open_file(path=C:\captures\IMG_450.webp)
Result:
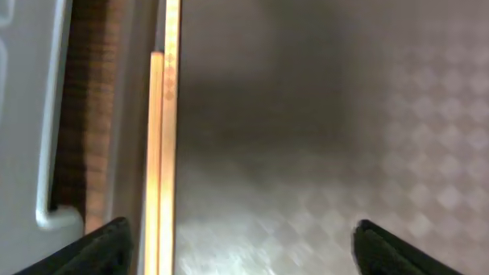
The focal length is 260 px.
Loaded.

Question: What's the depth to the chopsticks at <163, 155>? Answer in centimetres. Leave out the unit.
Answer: 14.8

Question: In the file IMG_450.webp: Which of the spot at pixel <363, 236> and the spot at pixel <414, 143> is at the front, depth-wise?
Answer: spot at pixel <363, 236>

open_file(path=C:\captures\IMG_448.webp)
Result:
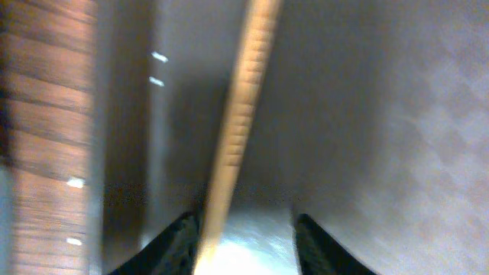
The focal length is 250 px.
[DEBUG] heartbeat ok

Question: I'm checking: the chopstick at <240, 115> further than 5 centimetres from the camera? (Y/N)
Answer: Y

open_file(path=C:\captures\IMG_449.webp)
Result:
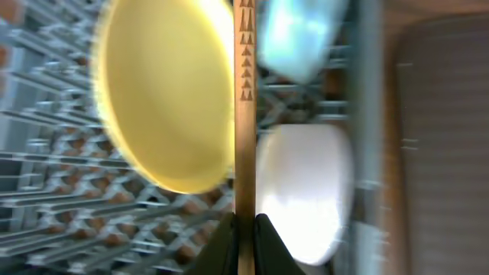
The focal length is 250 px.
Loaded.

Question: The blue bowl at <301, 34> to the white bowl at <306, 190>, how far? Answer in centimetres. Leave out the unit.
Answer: 12.2

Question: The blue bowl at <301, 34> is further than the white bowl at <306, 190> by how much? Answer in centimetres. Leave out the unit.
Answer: 3.2

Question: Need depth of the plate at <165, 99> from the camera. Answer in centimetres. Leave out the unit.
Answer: 20.1

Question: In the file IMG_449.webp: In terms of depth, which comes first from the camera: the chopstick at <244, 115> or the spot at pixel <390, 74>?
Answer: chopstick at <244, 115>

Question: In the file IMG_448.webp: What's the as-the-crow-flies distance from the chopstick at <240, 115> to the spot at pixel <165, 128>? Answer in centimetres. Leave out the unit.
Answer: 2.8

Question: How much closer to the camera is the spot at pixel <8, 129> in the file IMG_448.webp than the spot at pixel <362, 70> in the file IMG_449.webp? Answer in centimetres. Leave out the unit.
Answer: 11.2

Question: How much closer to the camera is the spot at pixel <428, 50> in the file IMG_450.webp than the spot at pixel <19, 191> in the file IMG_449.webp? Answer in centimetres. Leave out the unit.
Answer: 21.6

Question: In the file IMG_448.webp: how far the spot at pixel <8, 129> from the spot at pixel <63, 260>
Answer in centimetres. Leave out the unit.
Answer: 5.4

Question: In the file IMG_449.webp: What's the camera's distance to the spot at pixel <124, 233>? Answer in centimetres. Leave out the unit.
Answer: 32.4

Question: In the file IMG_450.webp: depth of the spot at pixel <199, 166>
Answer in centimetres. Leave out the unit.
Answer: 15.1

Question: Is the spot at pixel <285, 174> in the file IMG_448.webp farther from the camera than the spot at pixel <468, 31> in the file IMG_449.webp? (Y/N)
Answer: N

